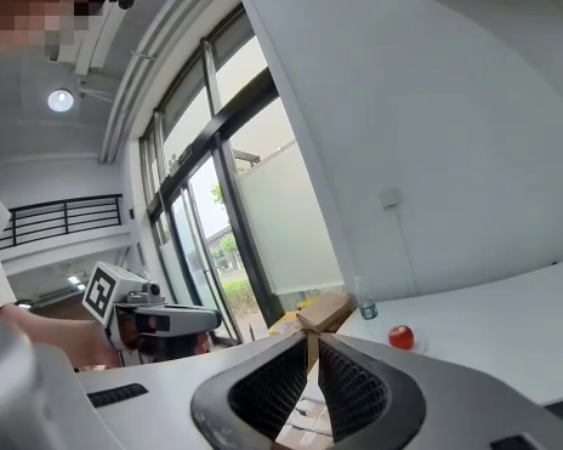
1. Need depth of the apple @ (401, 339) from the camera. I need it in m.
Maybe 0.396 m.
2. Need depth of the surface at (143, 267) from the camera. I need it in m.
Maybe 2.842 m.
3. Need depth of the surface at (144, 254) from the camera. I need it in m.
Maybe 2.870 m.
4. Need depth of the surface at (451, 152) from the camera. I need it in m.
Maybe 0.592 m.
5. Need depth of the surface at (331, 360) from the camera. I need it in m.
Maybe 0.082 m.
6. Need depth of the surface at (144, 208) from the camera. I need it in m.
Maybe 3.119 m.
